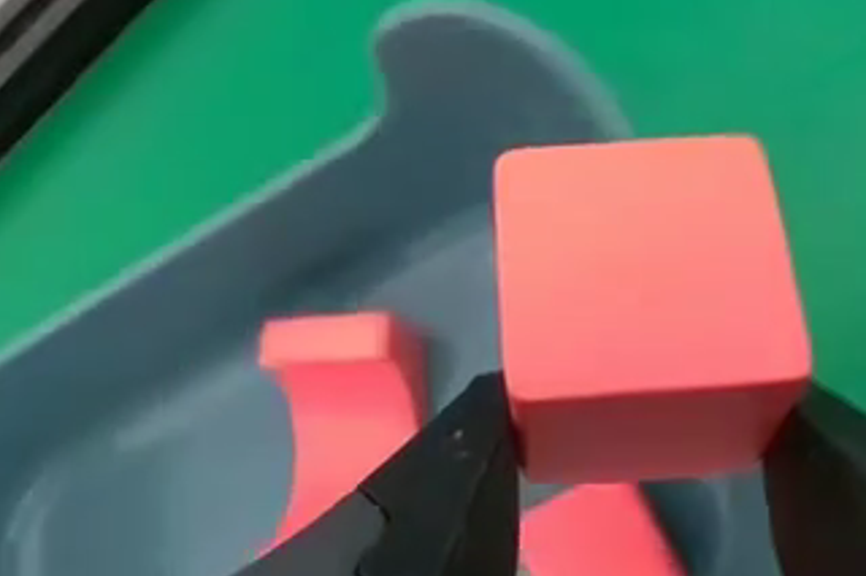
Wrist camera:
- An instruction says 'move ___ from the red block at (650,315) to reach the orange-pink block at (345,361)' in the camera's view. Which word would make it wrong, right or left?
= right
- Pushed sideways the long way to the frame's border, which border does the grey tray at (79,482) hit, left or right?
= right
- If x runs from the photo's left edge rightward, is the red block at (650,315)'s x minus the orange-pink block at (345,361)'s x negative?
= no
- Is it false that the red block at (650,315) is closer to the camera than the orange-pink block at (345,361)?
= no
